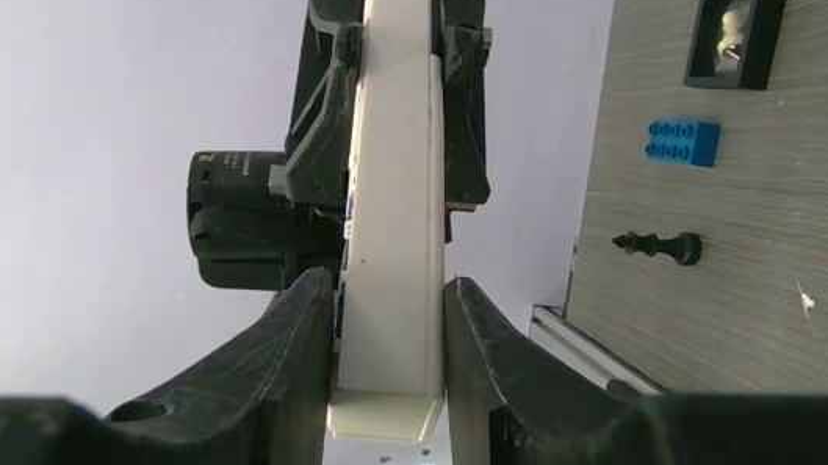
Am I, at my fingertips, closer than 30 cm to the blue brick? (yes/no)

No.

